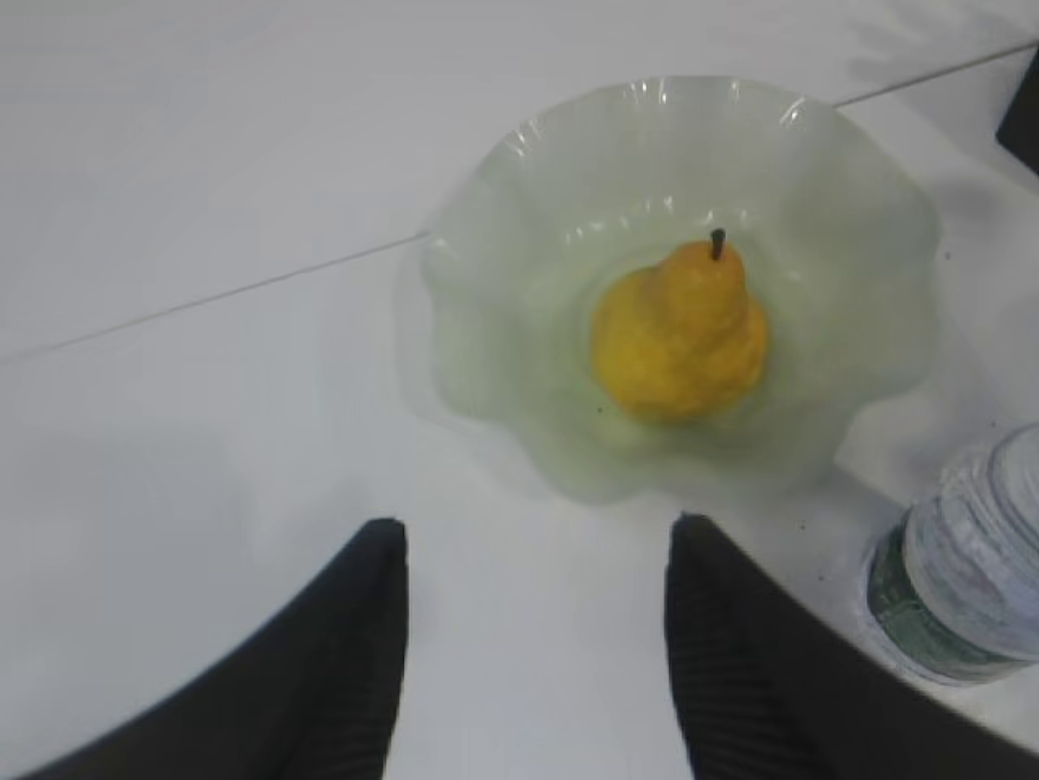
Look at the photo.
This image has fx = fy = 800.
Q: Any idea how wide the plate seen at column 536, row 179 is?
(A) 388 mm
(B) 212 mm
A: (B)
Q: Estimate depth: the plate seen at column 536, row 179.
(A) 401 mm
(B) 256 mm
(C) 163 mm
A: (A)
